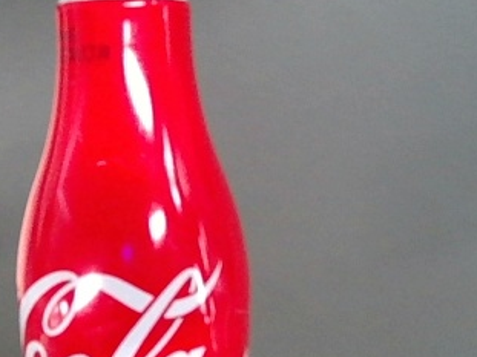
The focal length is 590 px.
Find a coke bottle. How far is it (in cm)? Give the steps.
Position in the image: (134, 281)
Opposite edges: (23, 225), (240, 225)
Apparent size = 240 - 23 = 217 px
Physical size ≈ 4.2 cm
Distance = focal length × physical size / apparent size = 590 × 4.2 / 217 = 11.4 cm
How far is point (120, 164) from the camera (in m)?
0.106
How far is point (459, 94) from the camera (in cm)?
46.7
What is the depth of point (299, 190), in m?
0.484
